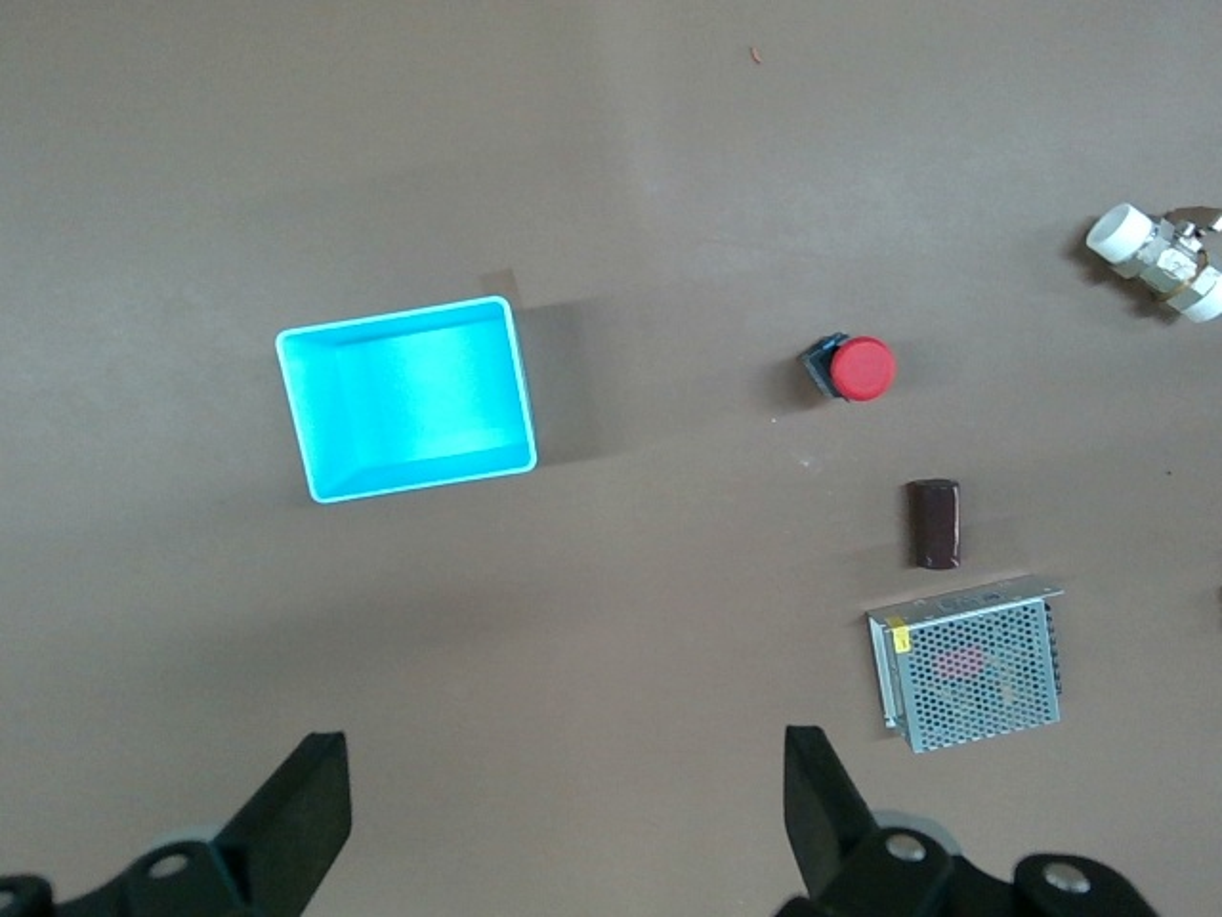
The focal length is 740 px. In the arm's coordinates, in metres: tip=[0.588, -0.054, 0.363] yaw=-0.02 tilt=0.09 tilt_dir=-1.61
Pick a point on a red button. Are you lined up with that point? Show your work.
Red button: pixel (860, 369)
Spot straight below the gripper: (603, 462)
Offset right in the picture ~ 0.158 m
Offset up in the picture ~ 0.066 m
Picture right, in the arm's axes = (cos(yaw), sin(yaw)) = (cos(-0.02), sin(-0.02)) = (1.000, -0.020)
Picture up, in the arm's axes = (-sin(yaw), cos(yaw)) = (0.020, 1.000)
Move = offset right * picture right + offset up * picture up = 0.158 * (1.000, -0.020) + 0.066 * (0.020, 1.000) = (0.159, 0.063) m
New position = tip + move = (0.588, -0.054) + (0.159, 0.063) = (0.747, 0.009) m
Length of the move = sqrt(0.159**2 + 0.063**2) = 0.171 m
Lined up (within 0.02 m)? 0.171 >= 0.02, so no
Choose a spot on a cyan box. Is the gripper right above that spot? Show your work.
Cyan box: pixel (403, 402)
Spot straight below the gripper: (603, 462)
Offset right in the picture ~ -0.139 m
Offset up in the picture ~ 0.046 m
Picture right, in the arm's axes = (cos(yaw), sin(yaw)) = (cos(-0.02), sin(-0.02)) = (1.000, -0.020)
Picture up, in the arm's axes = (-sin(yaw), cos(yaw)) = (0.020, 1.000)
Move = offset right * picture right + offset up * picture up = -0.139 * (1.000, -0.020) + 0.046 * (0.020, 1.000) = (-0.138, 0.049) m
New position = tip + move = (0.588, -0.054) + (-0.138, 0.049) = (0.450, -0.005) m
Length of the move = sqrt((-0.138)**2 + 0.049**2) = 0.146 m
Lined up (within 0.02 m)? 0.146 >= 0.02, so no
